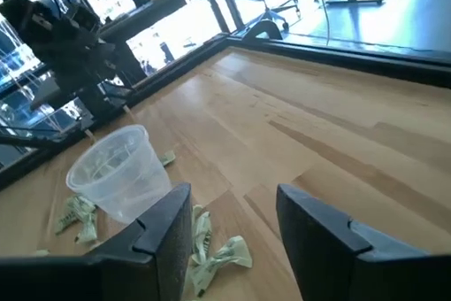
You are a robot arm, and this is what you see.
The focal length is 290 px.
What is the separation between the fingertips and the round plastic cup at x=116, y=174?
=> 20.1 cm.
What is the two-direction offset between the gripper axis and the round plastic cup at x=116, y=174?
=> 10.1 cm left, then 7.1 cm down.
